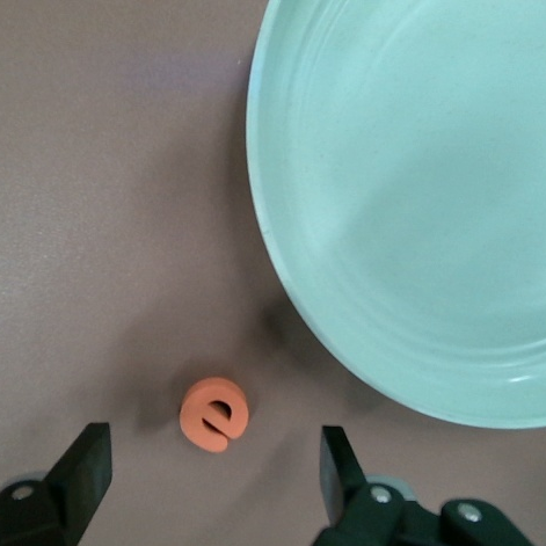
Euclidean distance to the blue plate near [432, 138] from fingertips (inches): 5.3
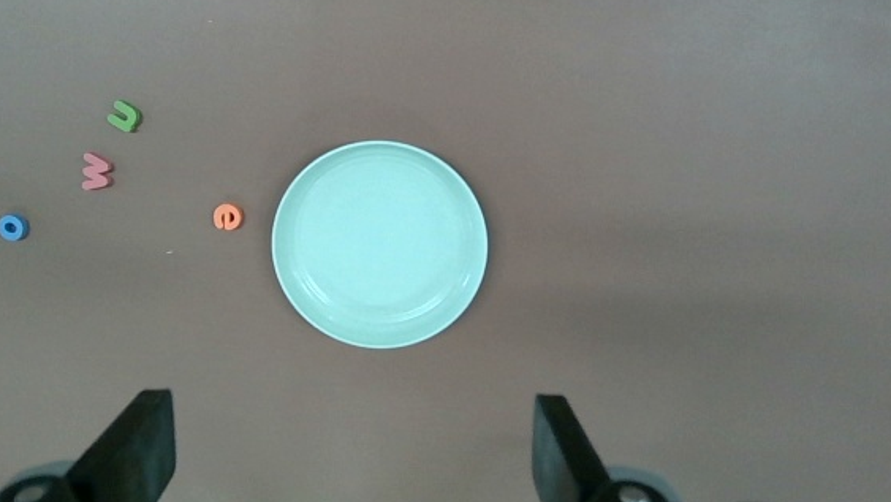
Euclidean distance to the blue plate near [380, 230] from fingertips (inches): 16.4
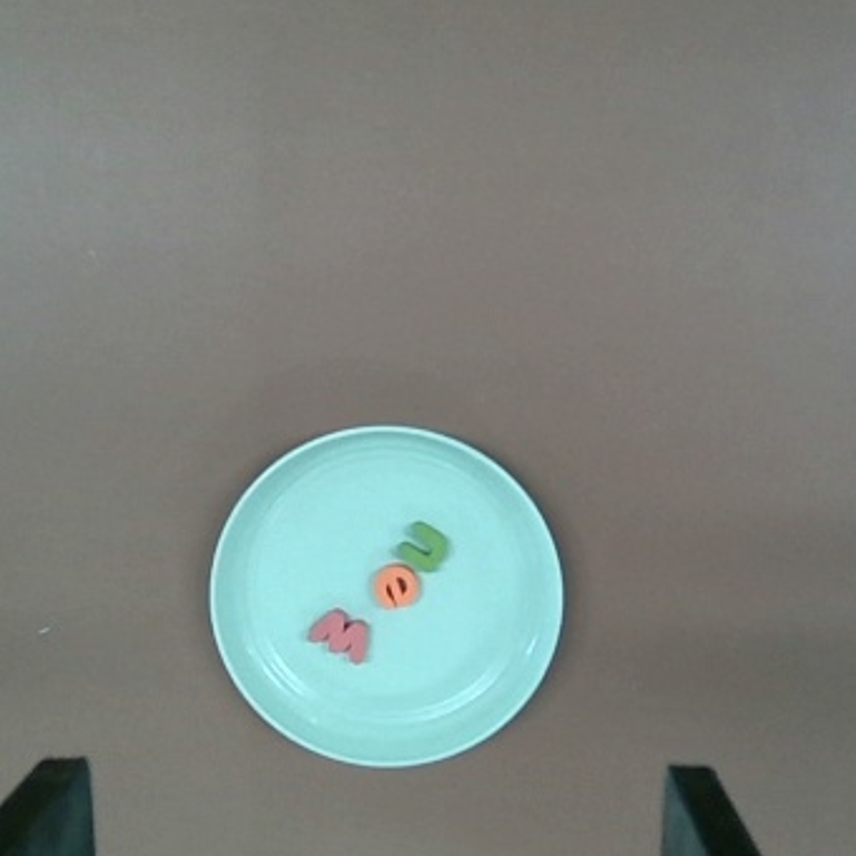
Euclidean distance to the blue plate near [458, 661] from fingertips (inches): 16.3
